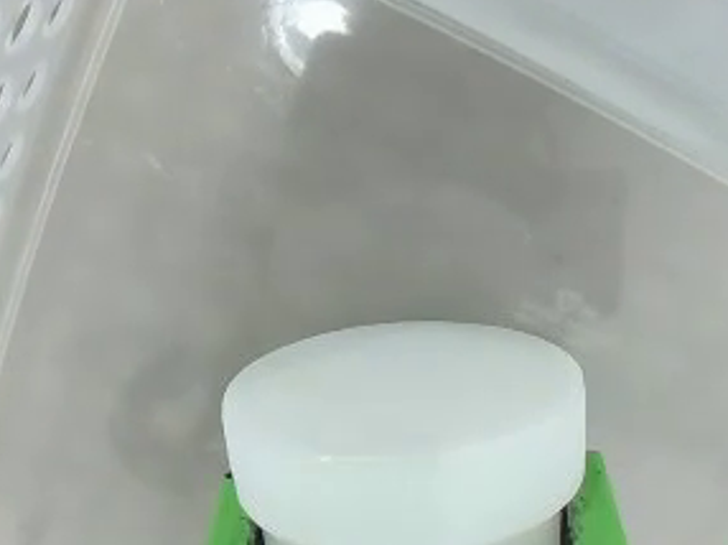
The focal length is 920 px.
**Question:** Which one is more distant from the lens: the surface at [138, 525] or the surface at [538, 513]?
**Answer:** The surface at [138, 525]

**Question:** Can you tell if the surface at [57, 212] is more than 10 centimetres away from the camera? (Y/N)
**Answer:** Y

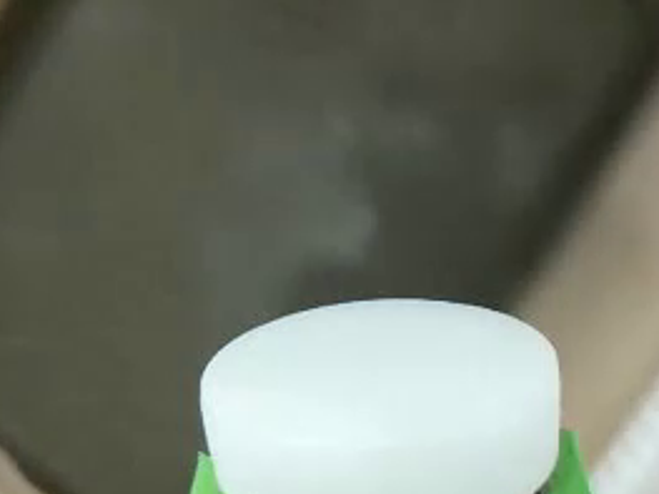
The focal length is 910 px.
**Question:** Can you tell if the surface at [587, 96] is more than 27 centimetres away from the camera? (Y/N)
**Answer:** Y

